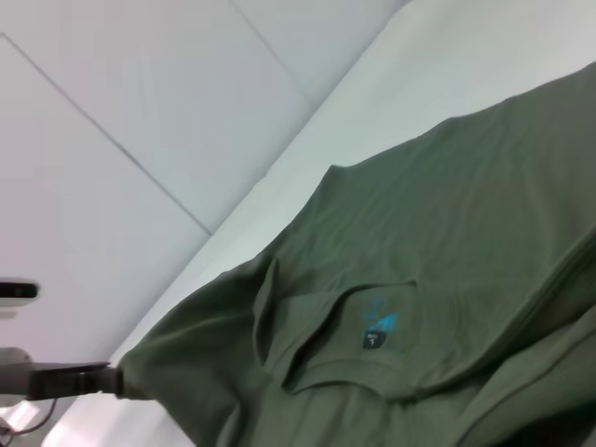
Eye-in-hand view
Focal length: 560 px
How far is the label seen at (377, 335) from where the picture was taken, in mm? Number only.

411

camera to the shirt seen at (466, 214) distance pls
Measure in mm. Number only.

462

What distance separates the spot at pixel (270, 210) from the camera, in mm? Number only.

888

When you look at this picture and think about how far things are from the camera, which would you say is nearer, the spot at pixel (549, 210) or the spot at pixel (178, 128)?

spot at pixel (549, 210)

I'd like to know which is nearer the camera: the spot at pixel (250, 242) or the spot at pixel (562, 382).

spot at pixel (562, 382)

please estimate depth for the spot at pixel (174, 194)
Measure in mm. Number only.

1023

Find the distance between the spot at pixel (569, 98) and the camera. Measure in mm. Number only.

478

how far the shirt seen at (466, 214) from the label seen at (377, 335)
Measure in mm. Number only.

129

